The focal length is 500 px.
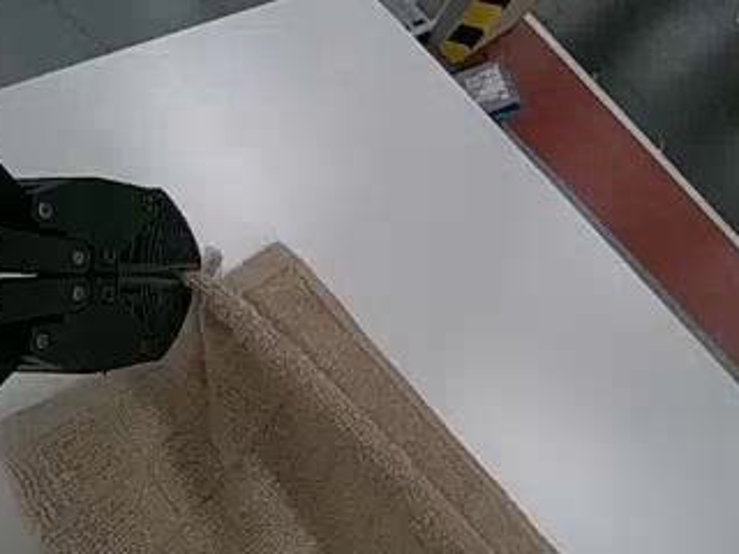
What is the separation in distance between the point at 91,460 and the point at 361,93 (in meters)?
0.294

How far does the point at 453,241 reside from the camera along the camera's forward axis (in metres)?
0.353

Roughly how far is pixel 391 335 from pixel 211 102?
17.8cm

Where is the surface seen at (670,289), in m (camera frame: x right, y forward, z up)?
(1.267, 2.106, -0.053)

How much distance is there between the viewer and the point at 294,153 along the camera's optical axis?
317mm

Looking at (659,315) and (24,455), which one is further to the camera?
(659,315)

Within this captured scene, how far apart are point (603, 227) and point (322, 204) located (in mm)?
2018

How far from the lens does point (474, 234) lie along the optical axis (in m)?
0.366

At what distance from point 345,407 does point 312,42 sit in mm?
274

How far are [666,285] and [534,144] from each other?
81.2 centimetres

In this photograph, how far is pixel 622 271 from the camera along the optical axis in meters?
0.441

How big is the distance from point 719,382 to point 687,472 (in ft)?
0.376

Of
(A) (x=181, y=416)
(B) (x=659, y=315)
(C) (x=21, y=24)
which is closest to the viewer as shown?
(A) (x=181, y=416)

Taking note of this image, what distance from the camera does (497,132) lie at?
43.9cm

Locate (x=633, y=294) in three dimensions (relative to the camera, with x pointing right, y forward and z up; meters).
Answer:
(0.228, 0.432, -0.015)

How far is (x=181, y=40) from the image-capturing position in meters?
0.311

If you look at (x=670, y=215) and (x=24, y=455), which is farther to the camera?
(x=670, y=215)

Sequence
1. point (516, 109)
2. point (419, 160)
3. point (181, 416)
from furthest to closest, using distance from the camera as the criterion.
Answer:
point (516, 109) → point (419, 160) → point (181, 416)

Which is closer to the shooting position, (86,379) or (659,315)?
(86,379)

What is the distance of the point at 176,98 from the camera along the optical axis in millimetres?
291

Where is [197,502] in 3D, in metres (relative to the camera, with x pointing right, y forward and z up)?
(-0.073, 0.210, -0.095)

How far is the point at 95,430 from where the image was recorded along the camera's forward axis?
203mm

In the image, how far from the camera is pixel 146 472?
8.09 inches
